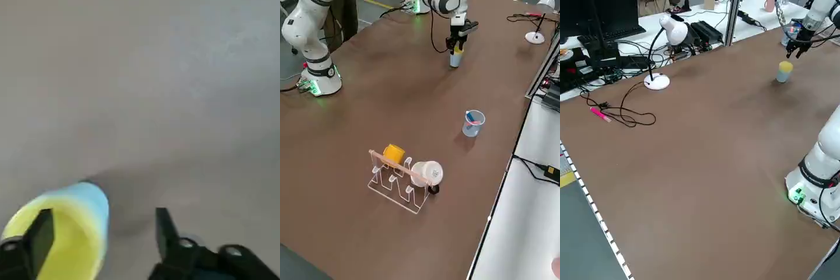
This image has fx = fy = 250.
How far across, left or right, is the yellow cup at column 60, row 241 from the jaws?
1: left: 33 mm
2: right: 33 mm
1

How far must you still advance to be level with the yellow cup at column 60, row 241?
13 mm.

